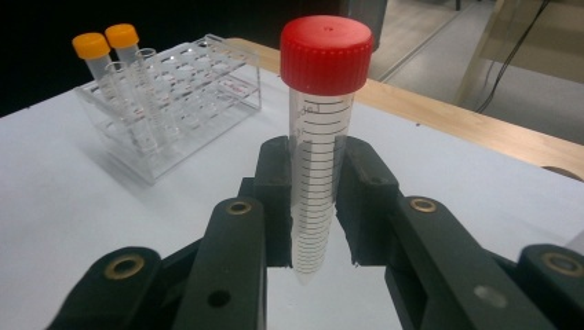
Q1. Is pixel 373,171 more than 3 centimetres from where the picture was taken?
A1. yep

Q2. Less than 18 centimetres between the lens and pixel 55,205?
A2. nope

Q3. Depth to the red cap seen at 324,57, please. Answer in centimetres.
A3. 5.4 centimetres

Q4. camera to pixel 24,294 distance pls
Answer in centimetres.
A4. 20.3 centimetres

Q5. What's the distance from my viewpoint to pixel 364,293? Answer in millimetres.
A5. 205 millimetres

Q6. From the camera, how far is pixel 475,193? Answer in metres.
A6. 0.269 metres

